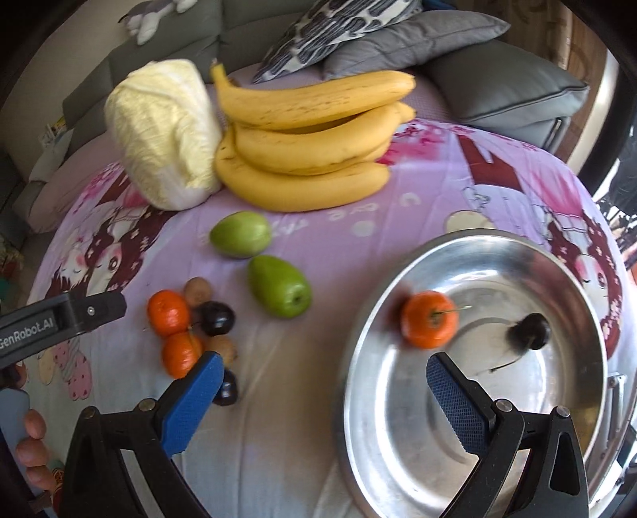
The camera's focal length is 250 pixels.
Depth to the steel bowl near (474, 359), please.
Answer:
0.146m
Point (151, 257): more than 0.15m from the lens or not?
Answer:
yes
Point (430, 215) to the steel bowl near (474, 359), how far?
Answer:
0.127m
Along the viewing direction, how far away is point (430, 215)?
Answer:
0.200m
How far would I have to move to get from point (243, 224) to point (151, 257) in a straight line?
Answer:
0.128m
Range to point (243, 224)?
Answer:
0.182m
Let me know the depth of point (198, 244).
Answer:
0.213m
